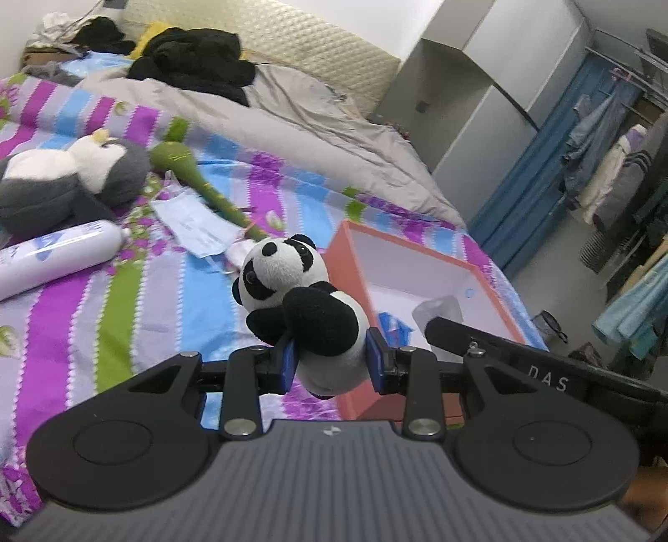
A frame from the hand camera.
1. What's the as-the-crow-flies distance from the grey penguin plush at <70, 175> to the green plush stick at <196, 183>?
10.5 inches.
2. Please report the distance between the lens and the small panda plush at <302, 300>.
5.3 inches.
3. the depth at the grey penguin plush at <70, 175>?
12.9 inches.
